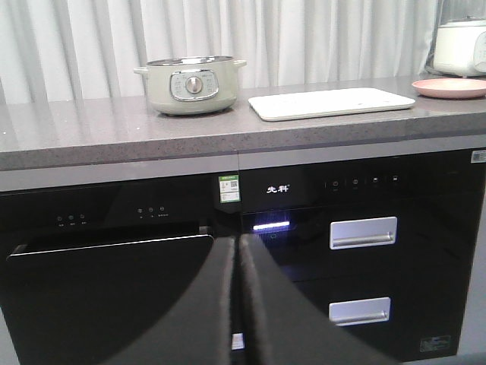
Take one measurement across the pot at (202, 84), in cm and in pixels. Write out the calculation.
Physical size ~ 23.4 cm
Opposite edges: (147, 89), (236, 81)
Size in the image = sqrt((236 - 147)**2 + (89 - 81)**2) = 89 px
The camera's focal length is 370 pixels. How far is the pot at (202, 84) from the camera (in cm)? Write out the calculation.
Distance = focal length * physical size / size in the image = 370 * 23.4 / 89 = 97.3 cm
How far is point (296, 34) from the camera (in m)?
1.333
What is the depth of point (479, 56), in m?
1.113
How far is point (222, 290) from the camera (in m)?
0.084
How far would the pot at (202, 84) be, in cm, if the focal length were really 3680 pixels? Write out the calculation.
Distance = focal length * physical size / size in the image = 3680 * 23.4 / 89 = 967.6 cm
